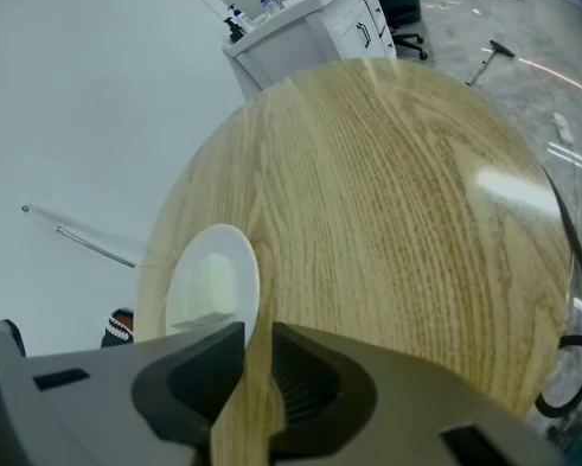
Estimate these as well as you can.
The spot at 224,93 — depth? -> ~64.5 centimetres
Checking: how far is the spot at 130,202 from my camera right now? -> ~51.4 centimetres
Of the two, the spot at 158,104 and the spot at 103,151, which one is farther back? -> The spot at 158,104
